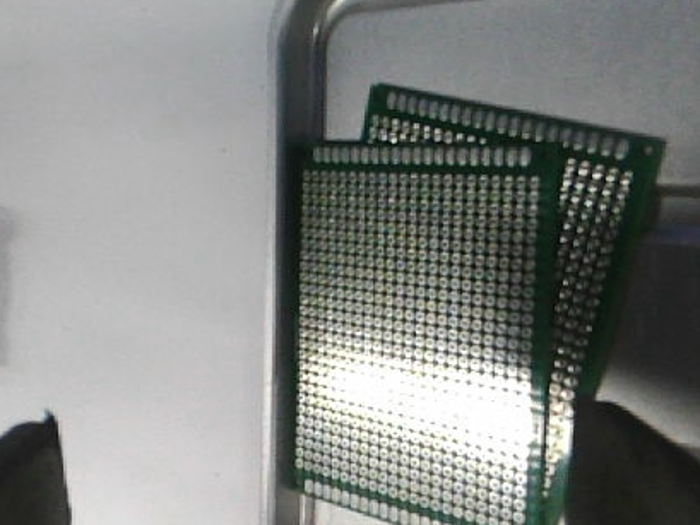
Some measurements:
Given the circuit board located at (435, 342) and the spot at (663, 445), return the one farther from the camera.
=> the circuit board located at (435, 342)
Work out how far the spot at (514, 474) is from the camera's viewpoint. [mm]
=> around 166mm
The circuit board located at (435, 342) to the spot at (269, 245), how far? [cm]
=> around 4.4cm
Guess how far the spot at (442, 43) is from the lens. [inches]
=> around 6.7in
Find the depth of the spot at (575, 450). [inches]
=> around 4.5in
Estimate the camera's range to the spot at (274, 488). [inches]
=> around 7.7in
